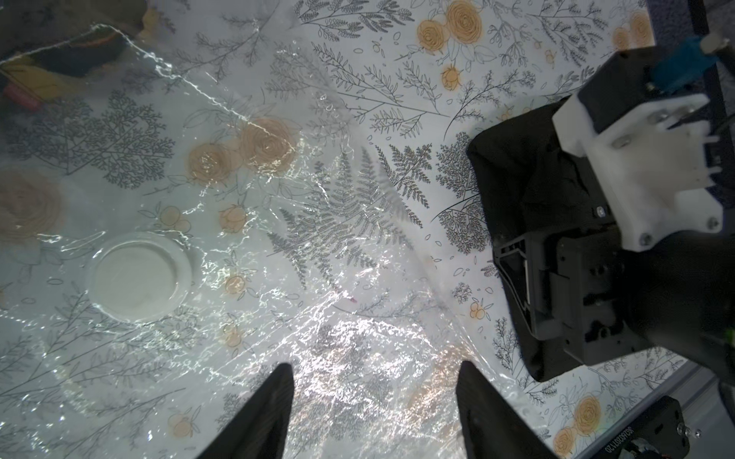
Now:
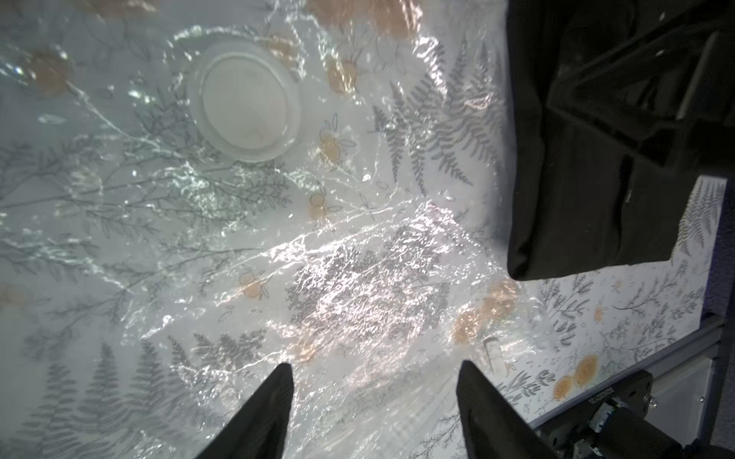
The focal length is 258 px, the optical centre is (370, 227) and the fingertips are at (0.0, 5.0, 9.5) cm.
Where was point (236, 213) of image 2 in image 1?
[156, 362]
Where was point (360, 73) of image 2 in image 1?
[249, 211]
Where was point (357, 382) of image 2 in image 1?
out of view
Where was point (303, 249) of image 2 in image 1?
[227, 377]
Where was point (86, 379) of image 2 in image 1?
out of view
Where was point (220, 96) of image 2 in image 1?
[110, 281]
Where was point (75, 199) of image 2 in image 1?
[11, 393]
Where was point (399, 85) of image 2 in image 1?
[288, 208]
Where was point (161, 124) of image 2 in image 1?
[79, 309]
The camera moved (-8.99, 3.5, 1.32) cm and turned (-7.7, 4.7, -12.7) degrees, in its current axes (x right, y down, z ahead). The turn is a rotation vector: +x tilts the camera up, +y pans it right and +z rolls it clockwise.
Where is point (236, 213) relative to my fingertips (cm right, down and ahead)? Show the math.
Match in image 1: (156, 362)
Lens distortion: small
Without the rotation = (156, 362) rotated by (7.7, -4.7, 12.7) degrees = (107, 277)
Parallax in x = 107 - 236 = -129 px
Pixels from centre = 107 - 370 = -263 px
Depth = (focal length * move right - pixels from centre * move ahead) / parallax = (258 * (-8.99) - (-263) * 1.32) / (-129) = (-2319.42 - (-347.16)) / (-129) = -1972.26 / (-129) = 15.3 cm
Right of the camera = (x - centre x) * depth / focal length = (236 - 370) * 15.3 / 258 = -7.9 cm
Down from the camera = (y - centre y) * depth / focal length = (213 - 227) * 15.3 / 258 = -0.8 cm
From the fingertips = (right, down, depth) - fingertips = (-7.9, -0.8, 15.3) - (0.0, 5.0, 9.5) = (-7.9, -5.8, 5.8) cm
Between the fingers? no
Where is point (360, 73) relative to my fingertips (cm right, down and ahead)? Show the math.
Match in image 1: (249, 211)
Lens distortion: small
Without the rotation = (249, 211) rotated by (7.7, -4.7, 12.7) degrees = (230, 144)
Parallax in x = 230 - 360 = -130 px
Pixels from centre = 230 - 370 = -140 px
Depth = (focal length * move right - pixels from centre * move ahead) / parallax = (258 * (-8.99) - (-140) * 1.32) / (-130) = (-2319.42 - (-184.8)) / (-130) = -2134.62 / (-130) = 16.4 cm
Right of the camera: about -0.7 cm
Down from the camera: about -9.2 cm
From the fingertips = (right, down, depth) - fingertips = (-0.7, -9.2, 16.4) - (0.0, 5.0, 9.5) = (-0.7, -14.2, 6.9) cm
Between the fingers? no
